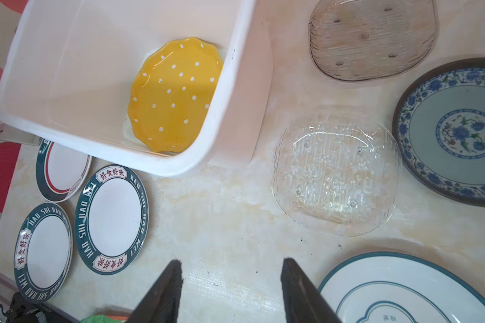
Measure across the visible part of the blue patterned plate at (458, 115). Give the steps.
True span: about 15.0 cm
Edges: (457, 61), (457, 200)
Span in pixels = 200 - 61 = 139 px
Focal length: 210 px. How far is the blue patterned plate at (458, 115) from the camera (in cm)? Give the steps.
Depth = focal length * true span / span in pixels = 210 * 15.0 / 139 = 22.7 cm
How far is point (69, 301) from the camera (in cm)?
39.9
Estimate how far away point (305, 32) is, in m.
0.328
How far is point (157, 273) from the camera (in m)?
0.343
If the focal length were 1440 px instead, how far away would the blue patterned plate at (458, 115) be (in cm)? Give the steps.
Depth = focal length * true span / span in pixels = 1440 * 15.0 / 139 = 155.4 cm
